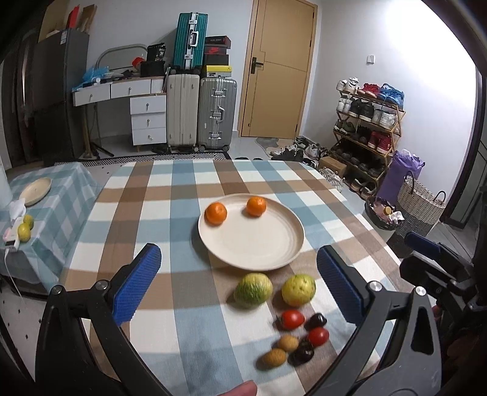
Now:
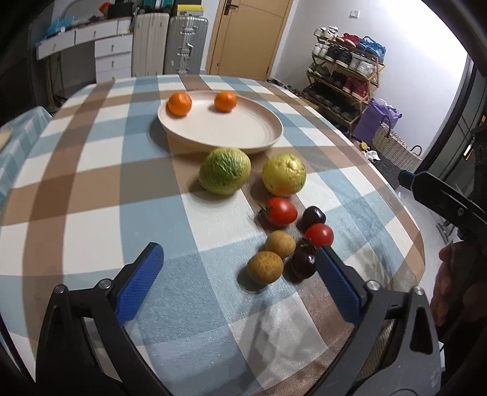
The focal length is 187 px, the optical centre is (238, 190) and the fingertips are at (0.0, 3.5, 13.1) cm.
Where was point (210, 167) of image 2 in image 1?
[242, 293]
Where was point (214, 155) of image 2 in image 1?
[245, 285]
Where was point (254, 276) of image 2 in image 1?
[266, 363]
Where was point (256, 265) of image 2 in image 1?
[268, 358]
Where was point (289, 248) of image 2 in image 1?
[293, 347]
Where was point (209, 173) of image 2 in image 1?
[241, 296]
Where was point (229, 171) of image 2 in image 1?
[256, 297]
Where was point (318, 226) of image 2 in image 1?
[318, 329]
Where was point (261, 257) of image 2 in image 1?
[272, 353]
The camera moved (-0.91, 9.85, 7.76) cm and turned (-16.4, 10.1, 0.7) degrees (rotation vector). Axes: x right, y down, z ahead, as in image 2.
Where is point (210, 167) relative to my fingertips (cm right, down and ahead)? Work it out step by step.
Same point in image 1: (242, 293)
Lens distortion: too large to triangulate
Depth by eye ≈ 19.3 cm
Right of the camera = (x - centre x) · depth / focal length = (210 - 238) · 19.3 / 187 = -2.9 cm
Down from the camera = (y - centre y) · depth / focal length = (167 - 190) · 19.3 / 187 = -2.4 cm
Offset = (right, down, depth) - fingertips = (-2.9, -2.4, 19.3) - (0.0, 3.5, 13.1) = (-2.9, -5.9, 6.2) cm
Would closing now pinch that exact spot? no
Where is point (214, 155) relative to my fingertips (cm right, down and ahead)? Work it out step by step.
Same point in image 1: (245, 285)
Lens distortion: too large to triangulate
Depth by eye ≈ 19.7 cm
Right of the camera = (x - centre x) · depth / focal length = (214 - 238) · 19.7 / 187 = -2.5 cm
Down from the camera = (y - centre y) · depth / focal length = (155 - 190) · 19.7 / 187 = -3.7 cm
Offset = (right, down, depth) - fingertips = (-2.5, -3.7, 19.7) - (0.0, 3.5, 13.1) = (-2.5, -7.2, 6.6) cm
Would closing now pinch that exact spot? no
